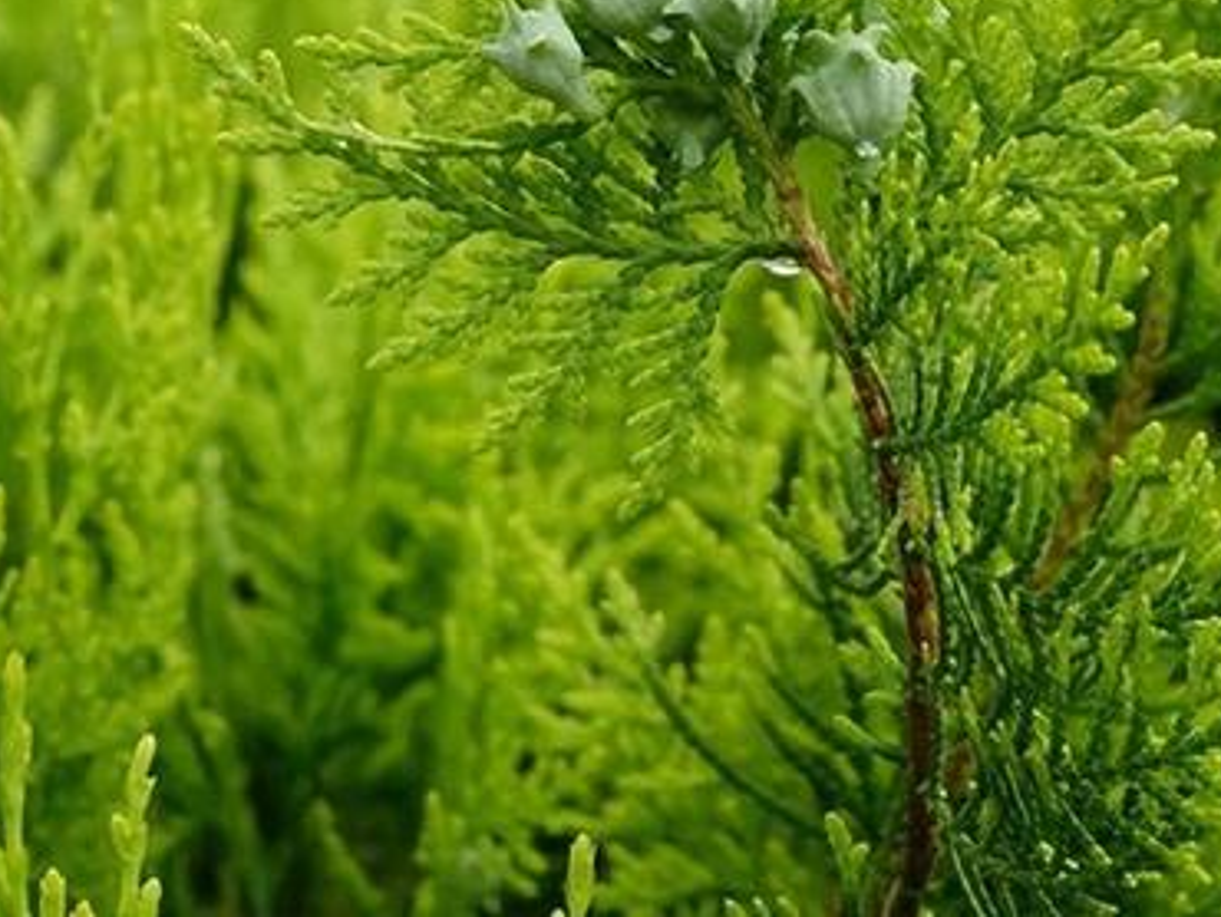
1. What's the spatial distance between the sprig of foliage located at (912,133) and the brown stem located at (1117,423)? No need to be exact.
Between the sprig of foliage located at (912,133) and the brown stem located at (1117,423), the distance is 8 centimeters.
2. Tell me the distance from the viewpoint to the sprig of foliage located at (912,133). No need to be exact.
From where the picture was taken, the sprig of foliage located at (912,133) is about 47 centimeters away.
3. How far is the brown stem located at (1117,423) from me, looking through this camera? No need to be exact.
Looking through the camera, the brown stem located at (1117,423) is about 54 centimeters away.
